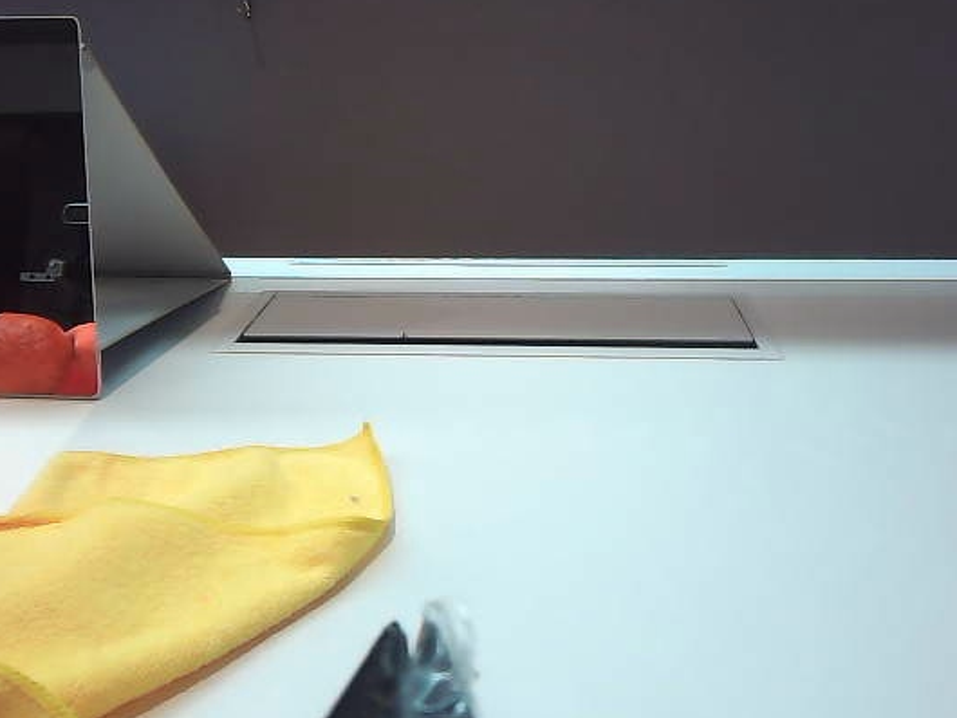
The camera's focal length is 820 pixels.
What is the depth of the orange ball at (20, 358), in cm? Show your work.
Physical size ~ 5.0 cm
Endpoints: (20, 314), (20, 392)
Size in the image = 392 - 314 = 78 px
Distance from the camera = focal length * physical size / size in the image = 820 * 5.0 / 78 = 52.6 cm
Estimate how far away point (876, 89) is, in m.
0.625
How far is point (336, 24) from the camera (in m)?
0.625
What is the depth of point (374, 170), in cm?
67.1
